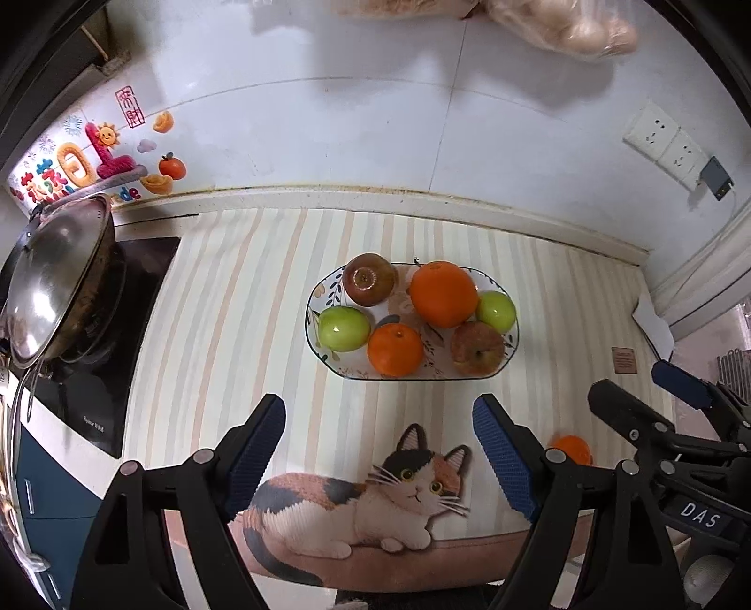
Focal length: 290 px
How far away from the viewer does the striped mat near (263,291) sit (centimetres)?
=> 39.0 centimetres.
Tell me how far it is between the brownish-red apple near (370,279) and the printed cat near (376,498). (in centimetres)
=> 25.7 centimetres.
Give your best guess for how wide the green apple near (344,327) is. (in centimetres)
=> 6.0 centimetres.
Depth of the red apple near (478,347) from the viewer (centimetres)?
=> 29.6 centimetres.
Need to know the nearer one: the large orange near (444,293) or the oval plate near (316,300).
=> The large orange.
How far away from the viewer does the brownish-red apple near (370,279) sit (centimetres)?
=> 32.9 centimetres.
